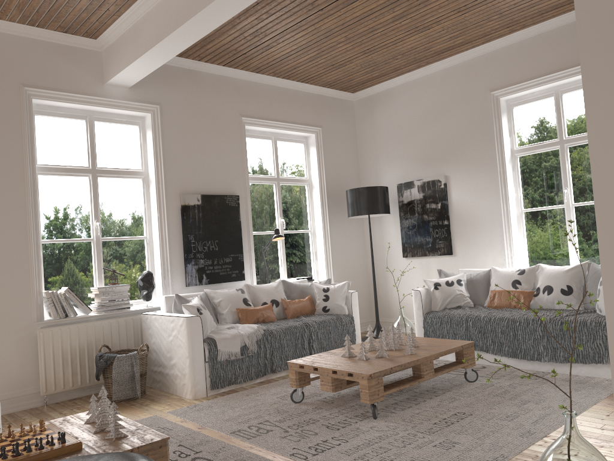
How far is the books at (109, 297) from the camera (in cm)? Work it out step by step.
Edges: (93, 298), (129, 296)
Real size ≈ 32.0 cm
Size in pixels = √((129 - 93)² + (298 - 296)²) = 36 px
Focal length ≈ 530 px
Depth = focal length · real size / size in pixels = 530 · 32.0 / 36 = 471.1 cm
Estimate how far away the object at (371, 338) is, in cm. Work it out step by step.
Edges: (370, 325), (375, 351)
Real size ≈ 19.8 cm
Size in pixels = √((375 - 370)² + (351 - 325)²) = 26 px
Depth = focal length · real size / size in pixels = 530 · 19.8 / 26 = 403.6 cm
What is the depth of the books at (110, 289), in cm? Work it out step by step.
Edges: (91, 290), (129, 288)
Real size ≈ 34.6 cm
Size in pixels = √((129 - 91)² + (290 - 288)²) = 38 px
Depth = focal length · real size / size in pixels = 530 · 34.6 / 38 = 482.6 cm
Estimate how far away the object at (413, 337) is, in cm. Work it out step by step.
Edges: (410, 327), (416, 347)
Real size ≈ 15.5 cm
Size in pixels = √((416 - 410)² + (347 - 327)²) = 21 px
Depth = focal length · real size / size in pixels = 530 · 15.5 / 21 = 391.2 cm
